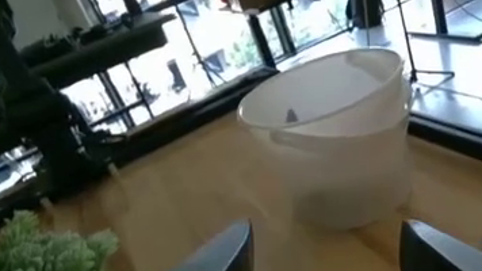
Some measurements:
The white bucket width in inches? 4.4 in.
